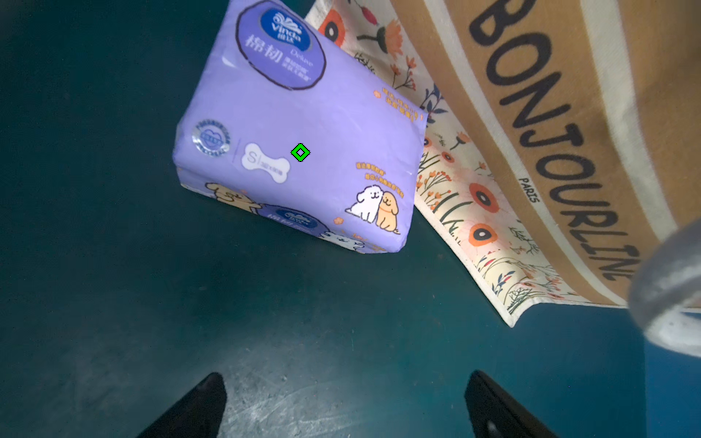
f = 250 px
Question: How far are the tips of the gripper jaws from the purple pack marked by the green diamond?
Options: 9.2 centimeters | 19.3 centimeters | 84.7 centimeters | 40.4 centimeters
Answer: 9.2 centimeters

